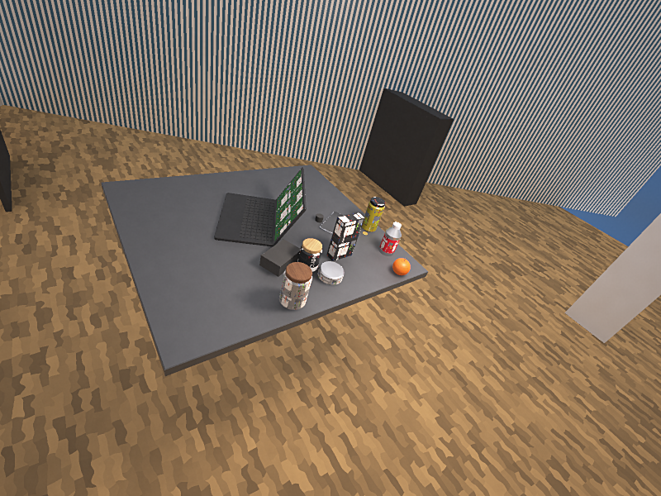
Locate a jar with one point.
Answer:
(373, 214)

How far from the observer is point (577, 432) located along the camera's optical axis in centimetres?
198.9

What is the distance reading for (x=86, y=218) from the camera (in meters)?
2.441

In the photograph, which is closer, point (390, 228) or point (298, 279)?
point (298, 279)

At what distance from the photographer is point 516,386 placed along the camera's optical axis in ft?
7.048

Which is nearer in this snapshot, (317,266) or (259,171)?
(317,266)

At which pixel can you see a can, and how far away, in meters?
(330,273), 1.126 meters

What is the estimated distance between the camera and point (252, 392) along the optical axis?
1.743 m

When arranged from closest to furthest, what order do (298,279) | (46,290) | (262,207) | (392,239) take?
(298,279) < (392,239) < (262,207) < (46,290)

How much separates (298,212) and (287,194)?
8.72 inches

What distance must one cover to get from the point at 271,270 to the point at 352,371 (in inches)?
43.63

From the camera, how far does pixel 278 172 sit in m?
1.656

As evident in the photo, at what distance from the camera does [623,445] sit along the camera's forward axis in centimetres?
199.3

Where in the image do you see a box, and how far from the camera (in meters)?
(279, 257), 1.113 meters

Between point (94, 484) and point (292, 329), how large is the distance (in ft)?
3.634

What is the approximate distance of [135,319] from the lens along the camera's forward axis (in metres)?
1.912

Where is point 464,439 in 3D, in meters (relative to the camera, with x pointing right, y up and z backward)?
(0.701, -0.998, -1.803)

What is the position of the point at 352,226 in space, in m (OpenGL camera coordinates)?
(0.074, 0.071, -1.169)

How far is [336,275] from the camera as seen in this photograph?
1.123 metres

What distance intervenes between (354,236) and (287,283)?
35.5 cm
